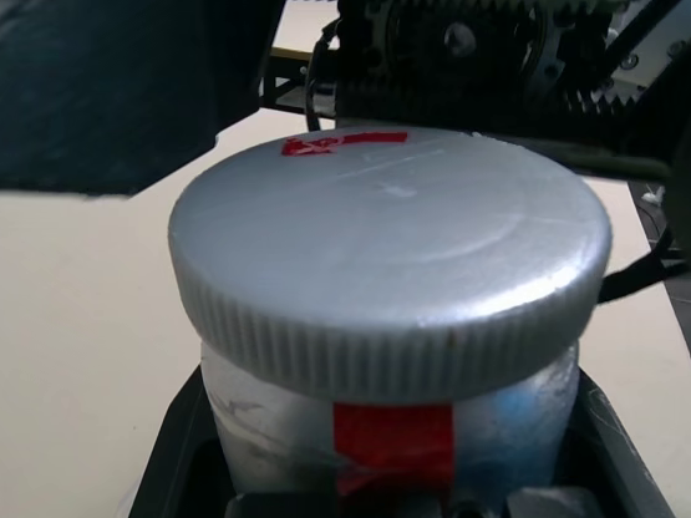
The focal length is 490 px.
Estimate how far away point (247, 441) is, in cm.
7.2
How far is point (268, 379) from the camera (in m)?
0.062
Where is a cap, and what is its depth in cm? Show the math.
Location: (375, 265)
Edge pixels: (172, 256), (601, 275)
Span in pixels = √((601 - 172)² + (275 - 256)²) = 429 px
True span ≈ 5.6 cm
Distance = focal length × true span / span in pixels = 490 × 5.6 / 429 = 6.4 cm
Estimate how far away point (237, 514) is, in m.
0.061
